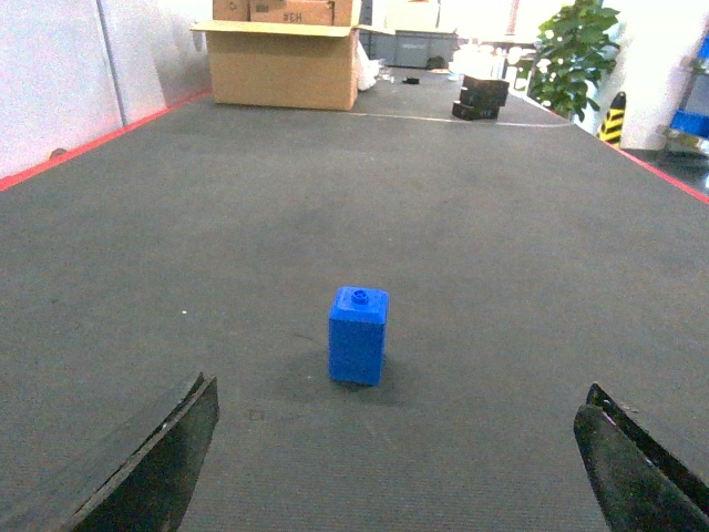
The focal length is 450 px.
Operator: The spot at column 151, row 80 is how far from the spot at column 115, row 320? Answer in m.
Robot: 1.095 meters
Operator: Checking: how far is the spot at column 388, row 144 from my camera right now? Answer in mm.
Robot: 1111 millimeters
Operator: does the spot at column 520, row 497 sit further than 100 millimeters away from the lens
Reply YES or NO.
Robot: YES
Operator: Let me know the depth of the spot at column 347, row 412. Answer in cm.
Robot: 35.7 centimeters
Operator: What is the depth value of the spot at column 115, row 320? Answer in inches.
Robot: 17.6 inches
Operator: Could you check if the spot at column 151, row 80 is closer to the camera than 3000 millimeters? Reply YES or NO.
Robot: YES
